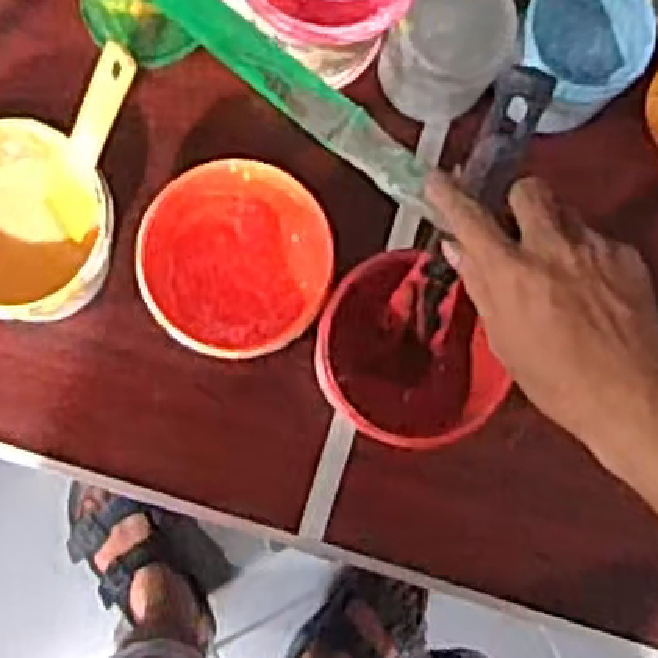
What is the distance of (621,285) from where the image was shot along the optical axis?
0.57 m

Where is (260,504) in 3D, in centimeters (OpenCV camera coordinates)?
(-5.1, 13.0, 84.4)

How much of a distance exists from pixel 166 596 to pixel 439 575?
0.63m

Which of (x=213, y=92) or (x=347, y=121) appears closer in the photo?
(x=347, y=121)

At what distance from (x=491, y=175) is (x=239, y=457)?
291mm

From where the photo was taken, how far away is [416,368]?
31.94 inches

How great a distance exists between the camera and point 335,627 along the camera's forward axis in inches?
57.58

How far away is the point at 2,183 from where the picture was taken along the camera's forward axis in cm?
81.6

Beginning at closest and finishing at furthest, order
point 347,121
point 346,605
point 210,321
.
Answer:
point 347,121
point 210,321
point 346,605

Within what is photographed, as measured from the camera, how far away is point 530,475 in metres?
0.86

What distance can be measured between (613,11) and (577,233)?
316mm

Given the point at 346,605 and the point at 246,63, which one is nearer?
the point at 246,63

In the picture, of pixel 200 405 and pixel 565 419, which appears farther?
pixel 200 405

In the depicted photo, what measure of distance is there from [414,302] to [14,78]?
35.1 centimetres

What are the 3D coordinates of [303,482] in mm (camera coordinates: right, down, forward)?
(-19, 114, 849)

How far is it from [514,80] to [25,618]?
104.6 cm

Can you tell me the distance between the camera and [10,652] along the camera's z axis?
4.678 feet

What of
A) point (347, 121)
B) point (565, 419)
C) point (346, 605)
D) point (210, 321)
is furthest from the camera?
point (346, 605)

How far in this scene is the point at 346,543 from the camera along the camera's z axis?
0.85 metres

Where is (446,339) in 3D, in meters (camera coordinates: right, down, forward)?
(0.082, 0.008, 0.812)

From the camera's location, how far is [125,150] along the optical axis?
2.842 ft

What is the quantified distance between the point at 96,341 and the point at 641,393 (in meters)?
0.43

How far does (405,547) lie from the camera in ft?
2.81
